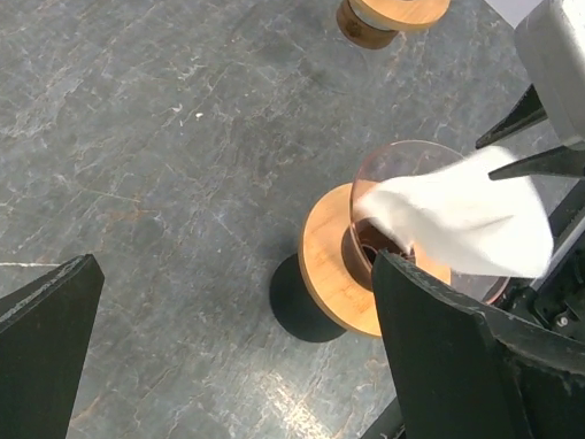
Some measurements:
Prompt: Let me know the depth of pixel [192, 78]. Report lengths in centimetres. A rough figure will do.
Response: 55 cm

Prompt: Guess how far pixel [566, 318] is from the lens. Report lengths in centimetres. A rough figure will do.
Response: 59 cm

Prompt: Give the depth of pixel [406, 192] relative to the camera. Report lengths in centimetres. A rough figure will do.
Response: 30 cm

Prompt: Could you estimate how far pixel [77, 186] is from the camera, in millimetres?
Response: 466 mm

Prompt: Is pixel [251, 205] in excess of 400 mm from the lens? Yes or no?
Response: yes

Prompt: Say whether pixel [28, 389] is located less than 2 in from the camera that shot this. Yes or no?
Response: no

